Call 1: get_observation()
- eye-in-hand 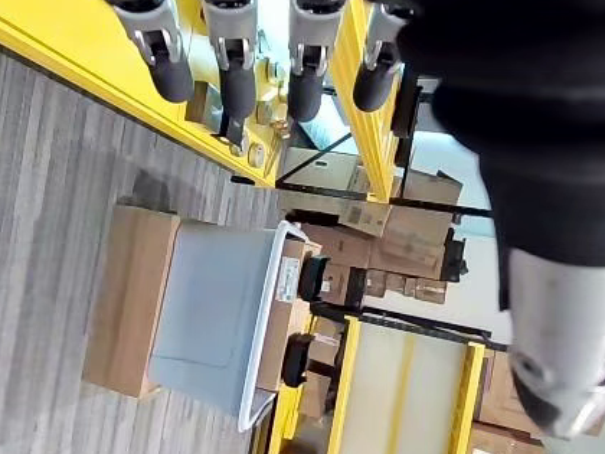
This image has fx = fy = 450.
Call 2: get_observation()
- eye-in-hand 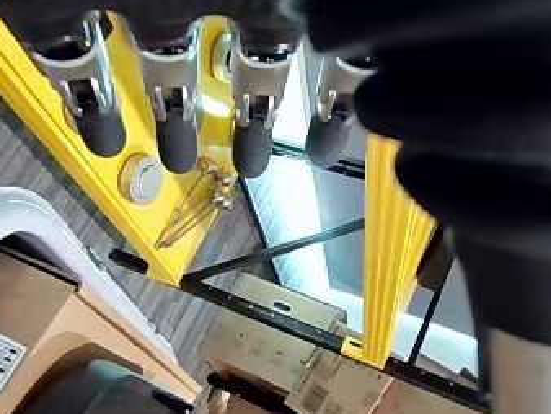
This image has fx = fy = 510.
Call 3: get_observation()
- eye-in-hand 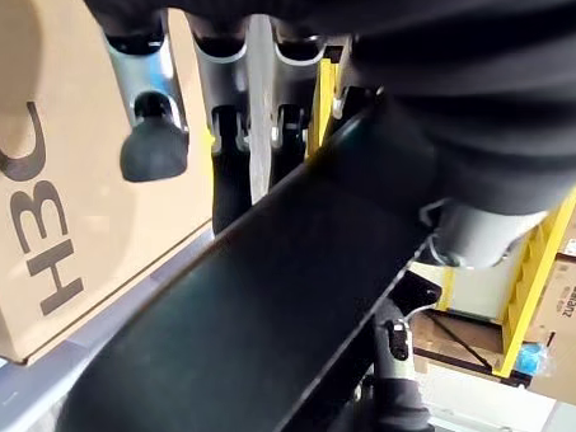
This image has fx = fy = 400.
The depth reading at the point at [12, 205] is 1 foot.
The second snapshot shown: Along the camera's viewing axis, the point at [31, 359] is 1 foot out.
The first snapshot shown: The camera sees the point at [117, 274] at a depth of 4 feet.
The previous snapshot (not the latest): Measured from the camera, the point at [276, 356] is 6 feet away.
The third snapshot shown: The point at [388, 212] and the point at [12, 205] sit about 1 foot from each other.
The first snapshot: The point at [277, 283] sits 4 feet from the camera.
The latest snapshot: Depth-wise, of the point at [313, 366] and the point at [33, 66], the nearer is the point at [313, 366].
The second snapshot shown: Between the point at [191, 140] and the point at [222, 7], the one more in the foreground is the point at [222, 7].
